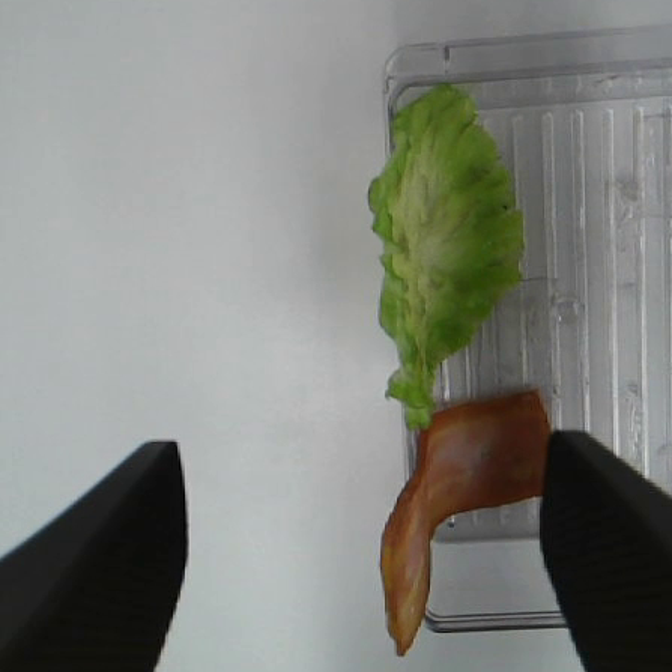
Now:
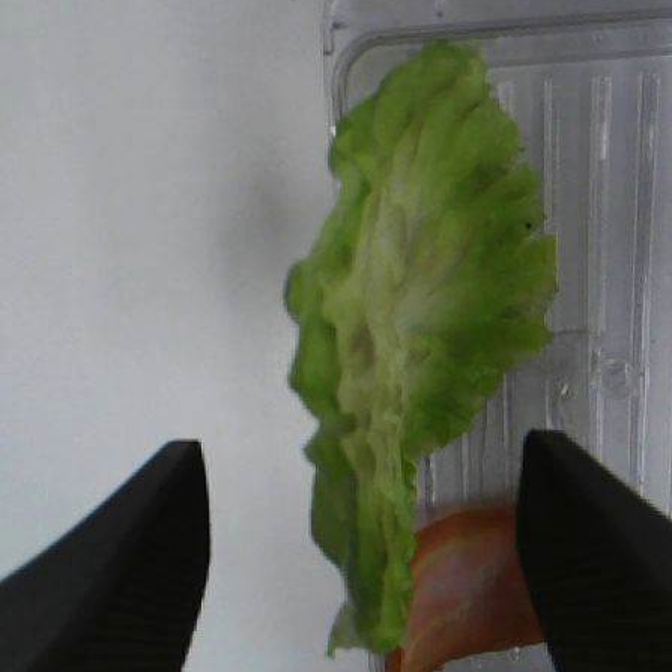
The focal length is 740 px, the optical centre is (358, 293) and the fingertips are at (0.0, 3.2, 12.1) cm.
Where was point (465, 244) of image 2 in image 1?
[464, 213]
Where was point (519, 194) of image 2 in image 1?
[498, 184]
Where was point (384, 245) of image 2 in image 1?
[415, 196]
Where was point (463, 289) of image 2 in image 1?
[464, 245]
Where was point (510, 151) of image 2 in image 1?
[491, 158]
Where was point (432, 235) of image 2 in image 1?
[443, 203]
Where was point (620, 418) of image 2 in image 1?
[570, 338]
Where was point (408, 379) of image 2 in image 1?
[429, 297]
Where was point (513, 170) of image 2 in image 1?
[493, 171]
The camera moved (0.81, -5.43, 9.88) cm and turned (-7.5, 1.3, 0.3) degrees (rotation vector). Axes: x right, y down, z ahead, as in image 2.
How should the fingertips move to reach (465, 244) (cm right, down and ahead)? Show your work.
Match in image 1: (464, 213)
Lens distortion: small
Without the rotation = (464, 213) rotated by (7.5, -1.3, -0.3) degrees = (448, 113)
Shift in y = 113 − 244 = -131 px
Pixels from centre = 113 − 293 = -180 px
Depth = (focal length × move down − pixels from centre × move ahead) / shift = (740 × (-5.43) − (-180) × 9.88) / (-131) = (-4018.2 − (-1778.4)) / (-131) = -2239.8 / (-131) = 17.1 cm
Right of the camera = (x − centre x) × depth / focal length = (465 − 358) × 17.1 / 740 = 2.5 cm
Down from the camera = (y − centre y) × depth / focal length = (244 − 293) × 17.1 / 740 = -1.1 cm
From the fingertips = (right, down, depth) − fingertips = (2.5, -1.1, 17.1) − (0.0, 3.2, 12.1) = (2.5, -4.3, 5.0) cm
Between the fingers? no
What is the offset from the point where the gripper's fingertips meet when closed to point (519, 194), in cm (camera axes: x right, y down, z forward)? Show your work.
Match in image 1: (498, 184)
Lens distortion: small
Without the rotation = (498, 184) rotated by (7.5, -1.3, -0.3) degrees = (484, 82)
Shift in y = 82 − 194 = -112 px
Pixels from centre = 82 − 293 = -211 px
Depth = (focal length × move down − pixels from centre × move ahead) / shift = (740 × (-5.43) − (-211) × 9.88) / (-112) = (-4018.2 − (-2084.68)) / (-112) = -1933.52 / (-112) = 17.3 cm
Right of the camera = (x − centre x) × depth / focal length = (519 − 358) × 17.3 / 740 = 3.8 cm
Down from the camera = (y − centre y) × depth / focal length = (194 − 293) × 17.3 / 740 = -2.3 cm
From the fingertips = (right, down, depth) − fingertips = (3.8, -2.3, 17.3) − (0.0, 3.2, 12.1) = (3.8, -5.5, 5.2) cm
Between the fingers? no
